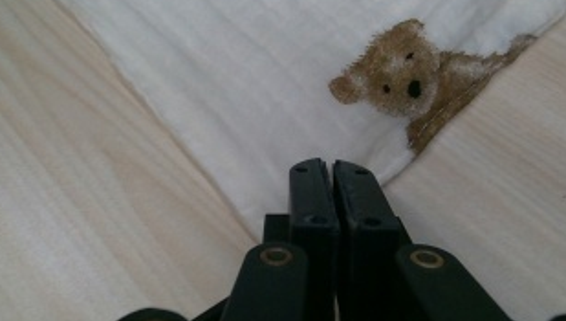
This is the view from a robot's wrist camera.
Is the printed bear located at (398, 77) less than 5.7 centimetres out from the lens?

no

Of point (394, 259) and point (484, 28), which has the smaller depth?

point (394, 259)

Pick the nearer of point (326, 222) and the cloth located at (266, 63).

point (326, 222)

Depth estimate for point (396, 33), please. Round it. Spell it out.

fourteen centimetres

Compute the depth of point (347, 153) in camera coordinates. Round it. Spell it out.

twelve centimetres

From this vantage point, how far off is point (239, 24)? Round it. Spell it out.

fourteen centimetres

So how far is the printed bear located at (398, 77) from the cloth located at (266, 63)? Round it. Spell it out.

four centimetres

